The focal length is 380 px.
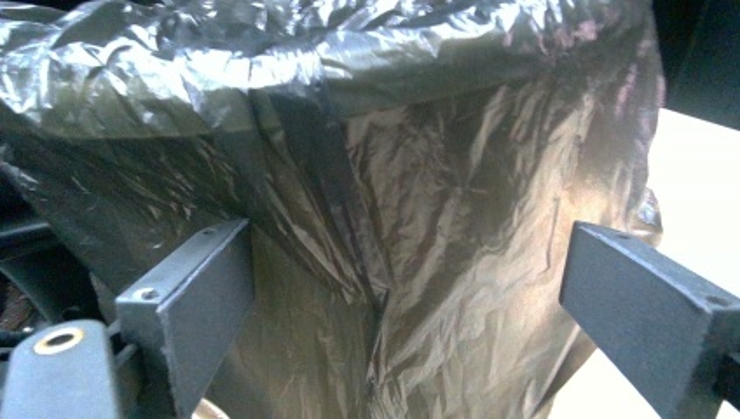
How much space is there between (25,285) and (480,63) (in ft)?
1.82

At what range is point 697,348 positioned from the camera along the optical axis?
0.06 metres

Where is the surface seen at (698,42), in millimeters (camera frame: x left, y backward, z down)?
(-1073, -1223, -545)

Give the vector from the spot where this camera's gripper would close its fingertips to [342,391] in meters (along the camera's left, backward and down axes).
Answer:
(0.017, -0.011, 0.051)

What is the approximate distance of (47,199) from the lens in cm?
10.1

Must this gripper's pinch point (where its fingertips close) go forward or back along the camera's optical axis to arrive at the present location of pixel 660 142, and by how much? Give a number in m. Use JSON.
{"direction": "forward", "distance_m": 0.304}

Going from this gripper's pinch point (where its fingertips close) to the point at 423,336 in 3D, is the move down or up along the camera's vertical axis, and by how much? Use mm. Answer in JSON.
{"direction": "down", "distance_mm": 29}

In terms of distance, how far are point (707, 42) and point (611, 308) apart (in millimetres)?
1627

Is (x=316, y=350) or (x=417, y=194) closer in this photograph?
(x=417, y=194)

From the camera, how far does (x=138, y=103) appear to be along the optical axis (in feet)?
0.28

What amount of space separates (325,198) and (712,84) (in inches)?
66.04

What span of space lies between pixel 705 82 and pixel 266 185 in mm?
1688

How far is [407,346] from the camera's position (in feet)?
0.37

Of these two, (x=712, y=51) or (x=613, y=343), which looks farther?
(x=712, y=51)

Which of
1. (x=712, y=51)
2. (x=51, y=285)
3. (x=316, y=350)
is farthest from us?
(x=712, y=51)

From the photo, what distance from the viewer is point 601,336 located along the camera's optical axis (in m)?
0.09

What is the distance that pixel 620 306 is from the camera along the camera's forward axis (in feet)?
0.26

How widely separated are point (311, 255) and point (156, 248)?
0.05 metres

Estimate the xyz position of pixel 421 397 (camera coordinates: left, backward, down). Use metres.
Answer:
(-0.019, -0.134, 0.066)

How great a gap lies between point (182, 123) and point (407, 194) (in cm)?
5.3

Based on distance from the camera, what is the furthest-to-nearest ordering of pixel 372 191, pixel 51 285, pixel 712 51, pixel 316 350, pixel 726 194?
1. pixel 712 51
2. pixel 51 285
3. pixel 726 194
4. pixel 316 350
5. pixel 372 191

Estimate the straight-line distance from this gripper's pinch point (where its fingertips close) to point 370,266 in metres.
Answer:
0.02

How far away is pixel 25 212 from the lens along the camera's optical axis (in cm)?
39.1

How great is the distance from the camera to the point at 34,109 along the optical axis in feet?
0.29

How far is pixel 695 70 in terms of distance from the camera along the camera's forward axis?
49.57 inches

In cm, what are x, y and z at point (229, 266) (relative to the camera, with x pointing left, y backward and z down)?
(3.1, -8.4, 1.2)

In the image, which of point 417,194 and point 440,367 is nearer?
point 417,194
